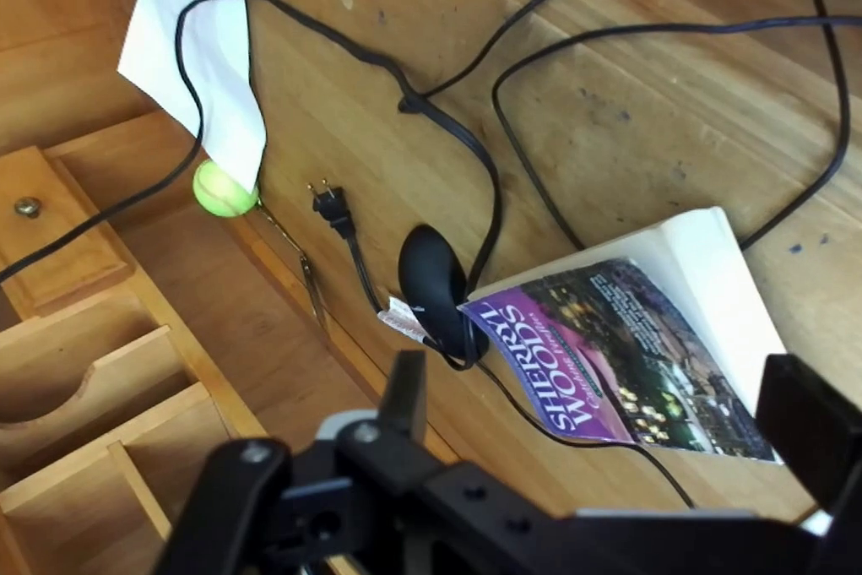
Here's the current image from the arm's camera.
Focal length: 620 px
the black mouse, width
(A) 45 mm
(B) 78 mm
A
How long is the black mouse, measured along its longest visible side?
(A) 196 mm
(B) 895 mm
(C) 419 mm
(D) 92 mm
D
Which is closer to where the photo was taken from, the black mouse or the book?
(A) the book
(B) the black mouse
A
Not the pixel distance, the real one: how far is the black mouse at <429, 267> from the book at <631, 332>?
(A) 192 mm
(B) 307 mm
A
